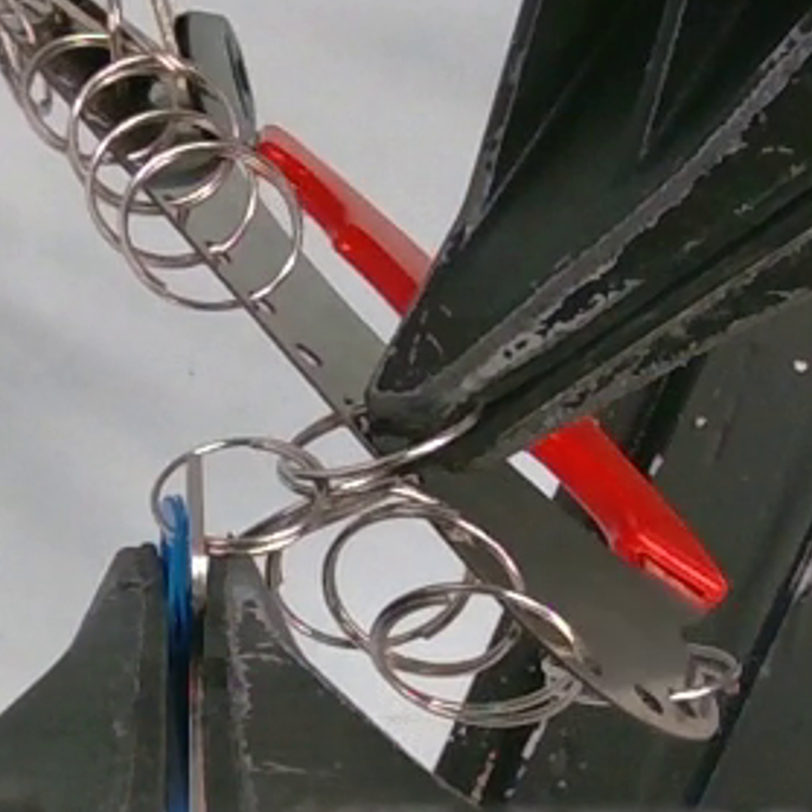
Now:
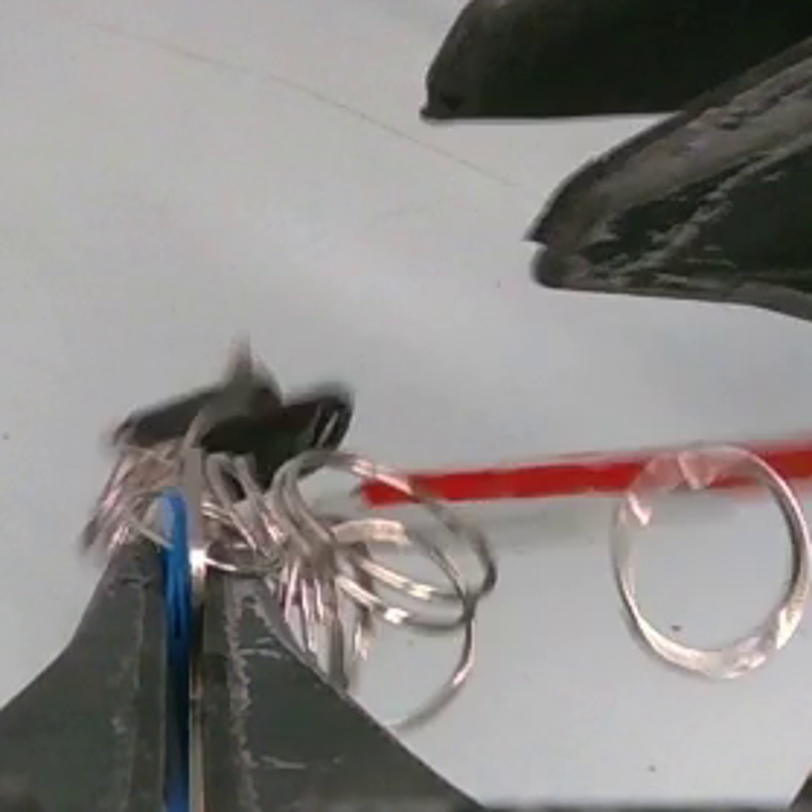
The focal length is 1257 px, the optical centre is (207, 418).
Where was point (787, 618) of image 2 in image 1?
hidden
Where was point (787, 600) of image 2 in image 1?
hidden
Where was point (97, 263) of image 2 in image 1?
out of view
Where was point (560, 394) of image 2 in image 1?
[306, 90]
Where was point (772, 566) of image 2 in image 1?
hidden
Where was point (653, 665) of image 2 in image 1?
hidden
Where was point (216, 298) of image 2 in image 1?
out of view
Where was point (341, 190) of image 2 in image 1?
out of view
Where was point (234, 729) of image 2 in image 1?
on the gripper
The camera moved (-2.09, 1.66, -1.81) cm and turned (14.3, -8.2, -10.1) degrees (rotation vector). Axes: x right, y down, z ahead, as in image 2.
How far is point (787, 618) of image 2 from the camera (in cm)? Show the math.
Match in image 1: hidden, so can't triangulate
Depth by eye ≈ 41.1 cm
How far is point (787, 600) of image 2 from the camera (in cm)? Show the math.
Match in image 1: hidden, so can't triangulate
Depth by eye ≈ 41.2 cm
